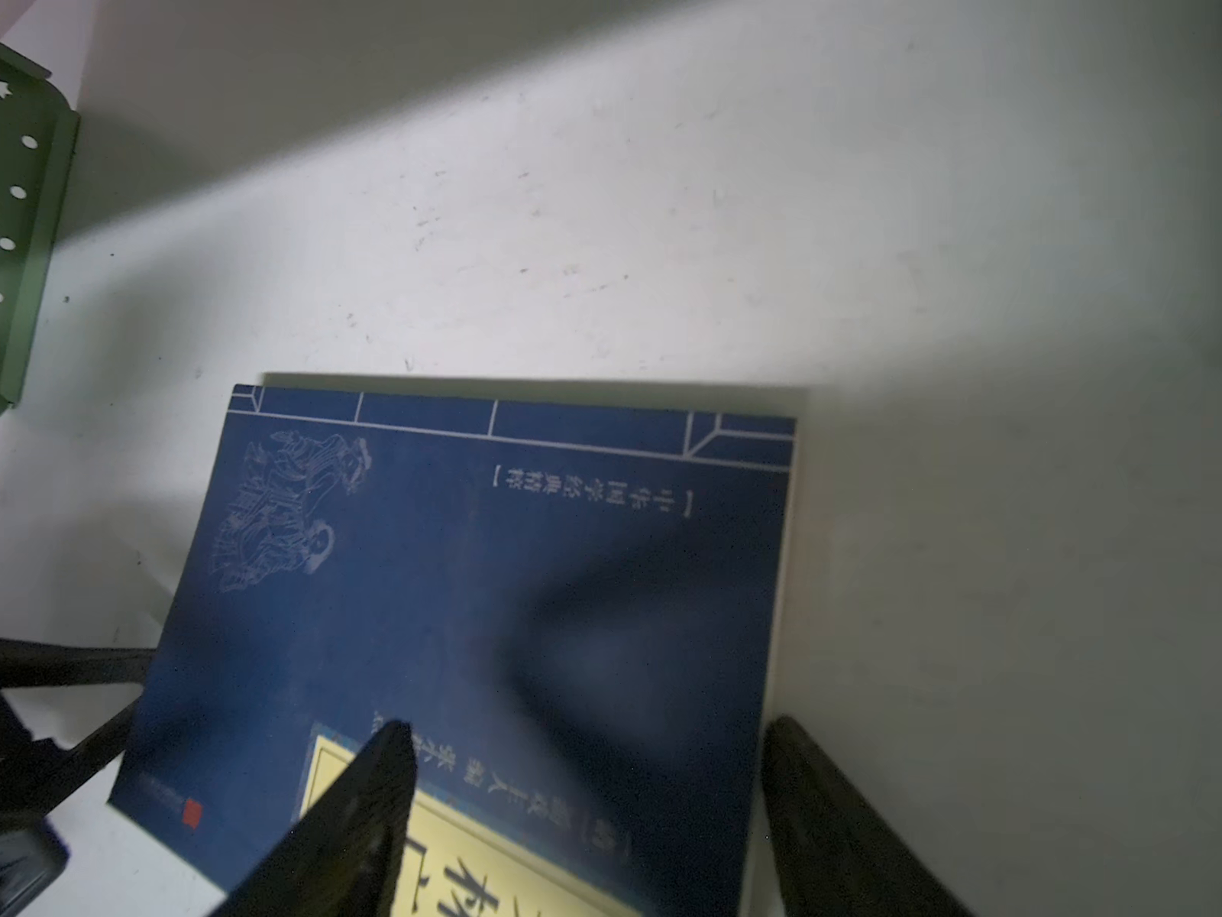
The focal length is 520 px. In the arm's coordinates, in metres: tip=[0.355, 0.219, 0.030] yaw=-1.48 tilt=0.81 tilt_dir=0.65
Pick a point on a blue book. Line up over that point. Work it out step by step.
Blue book: pixel (501, 575)
Going straight down, the gripper lands at: (607, 735)
Offset right in the image ≈ -0.026 m
Offset up in the image ≈ 0.028 m
Image right, in the arm's axes = (cos(yaw), sin(yaw)) = (cos(-1.48), sin(-1.48)) = (0.091, -0.996)
Image up, in the arm's axes = (-sin(yaw), cos(yaw)) = (0.996, 0.091)
Move = offset right · image right + offset up · image up = -0.026 · (0.091, -0.996) + 0.028 · (0.996, 0.091) = (0.026, 0.028) m
Goal = tip + move = (0.355, 0.219) + (0.026, 0.028) = (0.381, 0.247) m
Distance to move = √(0.026² + 0.028²) = 0.038 m
Already lined up (within 0.02 m)? 0.038 ≥ 0.02, so no
